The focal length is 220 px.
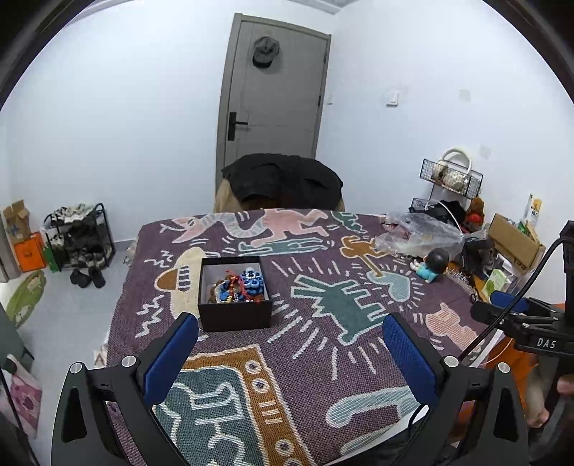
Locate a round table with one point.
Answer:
(499, 337)

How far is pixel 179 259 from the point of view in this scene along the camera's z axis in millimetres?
438

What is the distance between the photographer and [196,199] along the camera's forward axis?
1.683 metres

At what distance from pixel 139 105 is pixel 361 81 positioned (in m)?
1.611

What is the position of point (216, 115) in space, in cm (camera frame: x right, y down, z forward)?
(-55.1, -101.6, 139.3)

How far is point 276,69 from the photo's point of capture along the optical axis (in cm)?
133.0

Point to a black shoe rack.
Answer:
(79, 237)

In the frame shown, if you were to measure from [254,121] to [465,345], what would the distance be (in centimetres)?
182.5

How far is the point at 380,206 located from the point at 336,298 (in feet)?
3.450

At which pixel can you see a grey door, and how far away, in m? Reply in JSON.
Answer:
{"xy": [274, 93], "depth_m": 1.453}

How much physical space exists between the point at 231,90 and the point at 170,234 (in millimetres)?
1424

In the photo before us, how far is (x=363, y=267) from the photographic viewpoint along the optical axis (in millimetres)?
495

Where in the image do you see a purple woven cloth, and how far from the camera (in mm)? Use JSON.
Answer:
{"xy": [305, 362], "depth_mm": 271}

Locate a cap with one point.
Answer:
[266, 52]

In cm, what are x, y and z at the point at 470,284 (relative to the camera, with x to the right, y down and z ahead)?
(50.5, 9.8, 45.4)

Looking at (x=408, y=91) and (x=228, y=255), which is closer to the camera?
(x=228, y=255)

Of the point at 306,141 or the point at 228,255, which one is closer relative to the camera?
the point at 228,255

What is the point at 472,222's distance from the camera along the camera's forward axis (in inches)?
25.66

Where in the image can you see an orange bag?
[31, 253]

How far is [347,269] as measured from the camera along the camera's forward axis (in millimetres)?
480

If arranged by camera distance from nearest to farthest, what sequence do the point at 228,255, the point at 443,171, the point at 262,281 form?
the point at 262,281
the point at 228,255
the point at 443,171

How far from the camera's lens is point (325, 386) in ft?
0.791

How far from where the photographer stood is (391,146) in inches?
42.91
